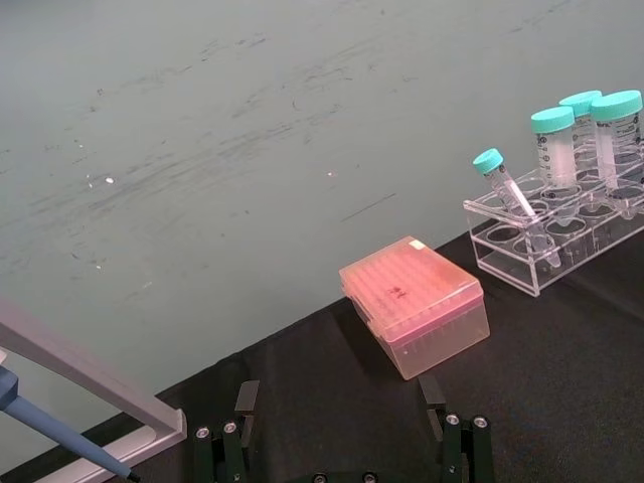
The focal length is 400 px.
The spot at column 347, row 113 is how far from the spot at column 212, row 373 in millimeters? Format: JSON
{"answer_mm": 468}

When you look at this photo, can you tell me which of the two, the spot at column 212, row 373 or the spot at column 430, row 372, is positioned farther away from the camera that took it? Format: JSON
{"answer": "spot at column 212, row 373"}

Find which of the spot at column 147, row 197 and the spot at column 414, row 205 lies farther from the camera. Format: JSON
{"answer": "spot at column 414, row 205"}

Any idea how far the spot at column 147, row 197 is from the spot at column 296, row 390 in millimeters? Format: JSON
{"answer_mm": 421}

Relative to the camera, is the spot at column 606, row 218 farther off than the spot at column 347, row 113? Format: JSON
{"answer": false}

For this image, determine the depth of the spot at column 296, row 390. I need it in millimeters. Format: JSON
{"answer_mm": 340}

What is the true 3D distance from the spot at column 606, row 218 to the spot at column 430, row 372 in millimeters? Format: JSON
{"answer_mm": 209}

